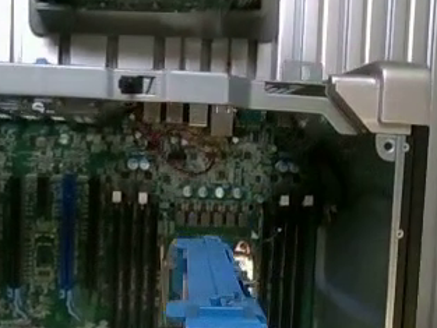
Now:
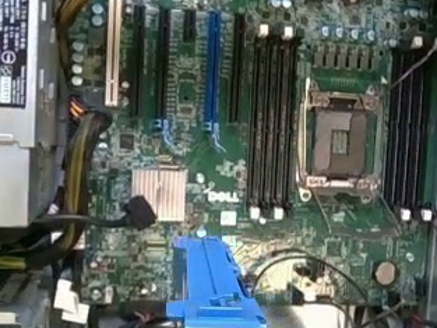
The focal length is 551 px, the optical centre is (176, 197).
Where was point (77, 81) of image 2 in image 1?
out of view
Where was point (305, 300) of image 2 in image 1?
out of view
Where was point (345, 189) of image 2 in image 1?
out of view
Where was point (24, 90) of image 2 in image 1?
out of view
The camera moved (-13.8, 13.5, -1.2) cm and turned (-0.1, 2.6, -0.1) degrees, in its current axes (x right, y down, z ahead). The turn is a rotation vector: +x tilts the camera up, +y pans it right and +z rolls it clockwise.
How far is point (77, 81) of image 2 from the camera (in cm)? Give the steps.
Match in image 1: out of view, so can't triangulate
Depth ≈ 43.7 cm
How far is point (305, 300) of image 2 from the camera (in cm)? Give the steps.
Match in image 1: out of view, so can't triangulate
Depth ≈ 48.5 cm
